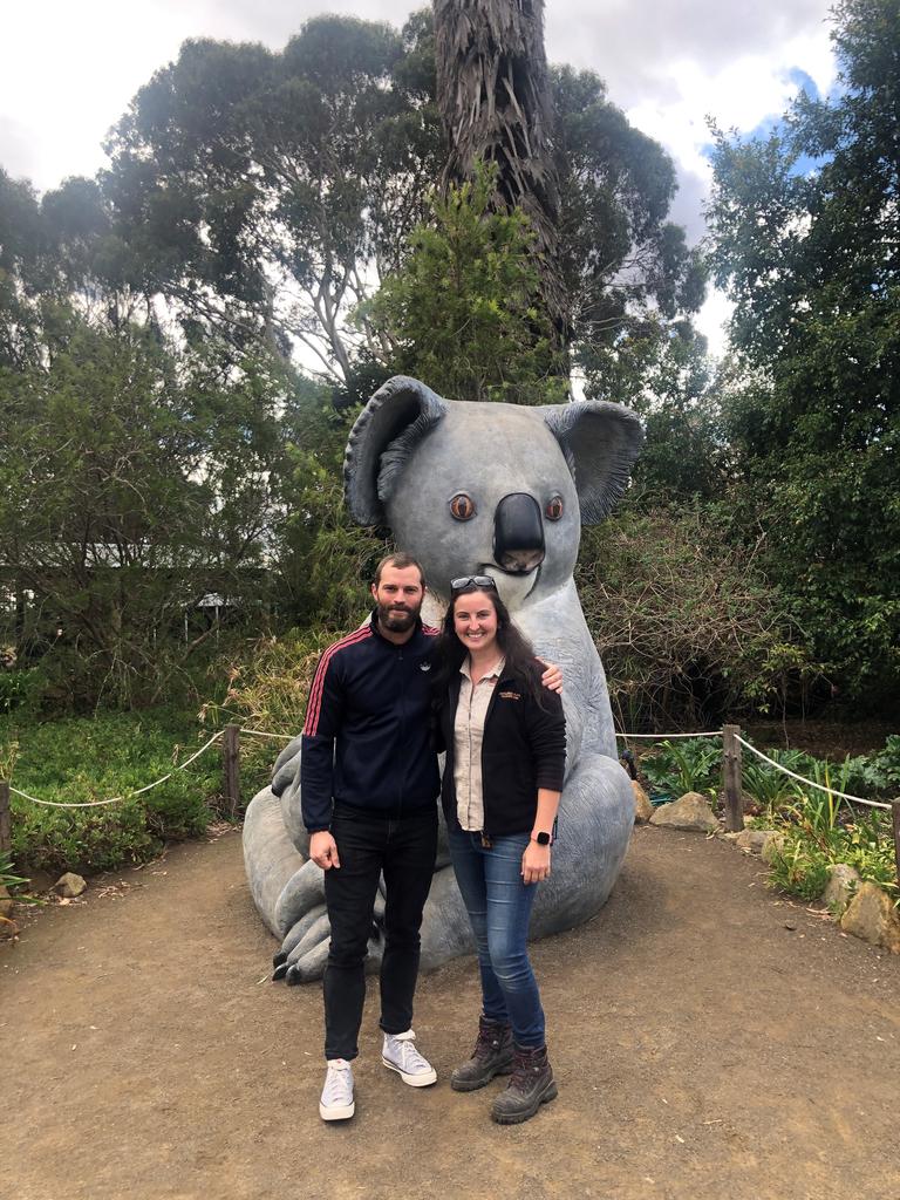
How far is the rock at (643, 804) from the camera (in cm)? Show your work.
Edges: (635, 780), (641, 824)
Actual span ~ 32.0 cm
Span in pixels = sqrt((641 - 635)**2 + (824 - 780)**2) = 44 px
Focal length ~ 850 px
Distance from the camera = focal length * actual span / span in pixels = 850 * 32.0 / 44 = 618.2 cm
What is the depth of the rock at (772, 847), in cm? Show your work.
Edges: (778, 831), (767, 864)
Actual span ~ 18.7 cm
Span in pixels = sqrt((778 - 767)**2 + (864 - 831)**2) = 35 px
Distance from the camera = focal length * actual span / span in pixels = 850 * 18.7 / 35 = 454.1 cm
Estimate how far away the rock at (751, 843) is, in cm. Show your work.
Edges: (735, 835), (770, 838)
Actual span ~ 21.4 cm
Span in pixels = sqrt((770 - 735)**2 + (838 - 835)**2) = 35 px
Distance from the camera = focal length * actual span / span in pixels = 850 * 21.4 / 35 = 519.7 cm
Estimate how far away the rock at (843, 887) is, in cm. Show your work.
Edges: (851, 867), (827, 911)
Actual span ~ 24.1 cm
Span in pixels = sqrt((851 - 827)**2 + (911 - 867)**2) = 50 px
Distance from the camera = focal length * actual span / span in pixels = 850 * 24.1 / 50 = 409.7 cm
